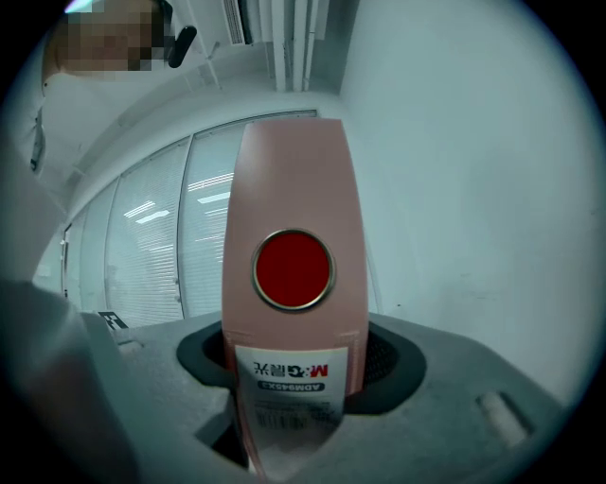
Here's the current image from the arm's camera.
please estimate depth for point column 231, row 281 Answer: 6.4 cm
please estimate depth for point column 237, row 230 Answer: 6.8 cm
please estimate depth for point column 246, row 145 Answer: 8.0 cm
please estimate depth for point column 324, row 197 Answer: 7.3 cm
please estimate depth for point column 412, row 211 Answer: 61.2 cm
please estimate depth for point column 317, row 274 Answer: 6.3 cm
